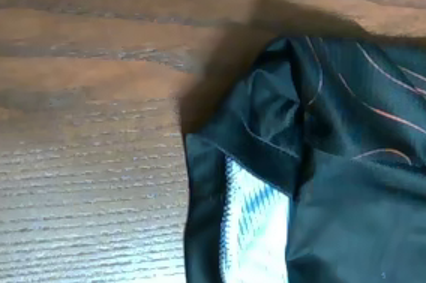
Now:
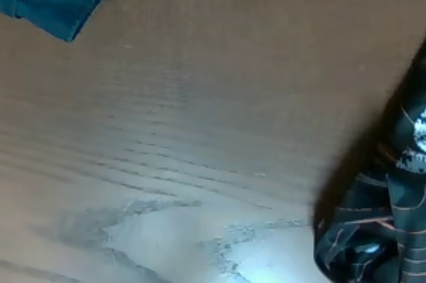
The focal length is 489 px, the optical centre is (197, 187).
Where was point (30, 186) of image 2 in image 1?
out of view
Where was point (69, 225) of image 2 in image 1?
out of view
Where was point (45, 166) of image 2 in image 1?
out of view
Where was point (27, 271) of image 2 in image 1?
out of view
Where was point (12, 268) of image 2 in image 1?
out of view
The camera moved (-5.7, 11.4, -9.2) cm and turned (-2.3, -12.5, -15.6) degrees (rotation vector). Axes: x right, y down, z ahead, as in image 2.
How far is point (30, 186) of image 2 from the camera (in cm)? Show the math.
Match in image 1: out of view, so can't triangulate
Depth by eye: about 33.5 cm
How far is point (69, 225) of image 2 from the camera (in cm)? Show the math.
Match in image 1: out of view, so can't triangulate
Depth by eye: about 34.0 cm
